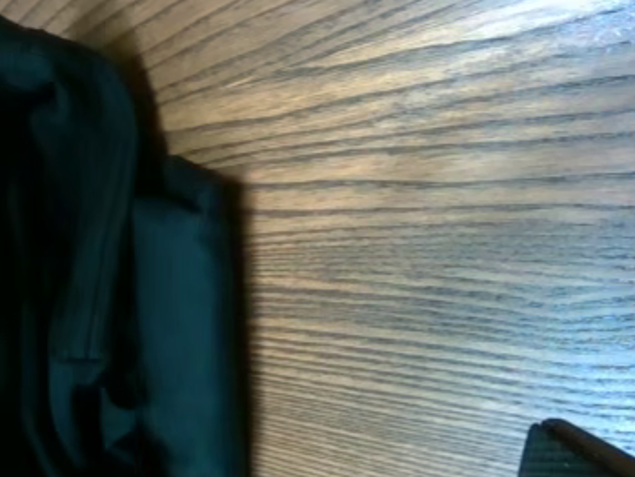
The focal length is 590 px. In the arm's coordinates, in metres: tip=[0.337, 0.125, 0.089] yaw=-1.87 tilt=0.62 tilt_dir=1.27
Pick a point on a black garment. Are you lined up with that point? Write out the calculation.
Black garment: at (71, 352)
Going straight down, the gripper lands at: (450, 238)
Gap right in the picture ≈ -0.121 m
Gap up in the picture ≈ -0.063 m
Picture right, in the arm's axes = (cos(yaw), sin(yaw)) = (cos(-1.87), sin(-1.87)) = (-0.295, -0.956)
Picture up, in the arm's axes = (-sin(yaw), cos(yaw)) = (0.956, -0.295)
Move = gap right × picture right + gap up × picture up = -0.121 × (-0.295, -0.956) + (-0.063) × (0.956, -0.295) = (-0.025, 0.134) m
Target = tip + move = (0.337, 0.125) + (-0.025, 0.134) = (0.312, 0.259) m
Length of the move = √((-0.025)² + 0.134²) = 0.136 m
Lined up (within 0.02 m)? 0.136 ≥ 0.02, so no
